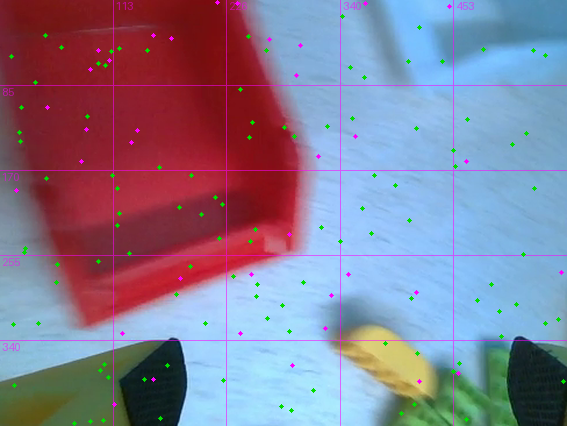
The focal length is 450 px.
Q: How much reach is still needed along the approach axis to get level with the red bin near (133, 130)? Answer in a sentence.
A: The remaining forward travel before the fingers are even with the red bin near (133, 130) is 18.8 cm.
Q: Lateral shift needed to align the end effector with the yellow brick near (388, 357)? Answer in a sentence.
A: The left-right offset of the yellow brick near (388, 357) with respect to the end effector is 2.5 cm right.
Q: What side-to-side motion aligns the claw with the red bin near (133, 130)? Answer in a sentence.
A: The sideways correction needed to align the end effector with the red bin near (133, 130) is 12.9 cm left.
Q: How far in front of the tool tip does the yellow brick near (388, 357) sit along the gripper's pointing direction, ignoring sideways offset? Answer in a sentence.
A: The approach-axis offset between the TCP and the yellow brick near (388, 357) is 13.5 cm.
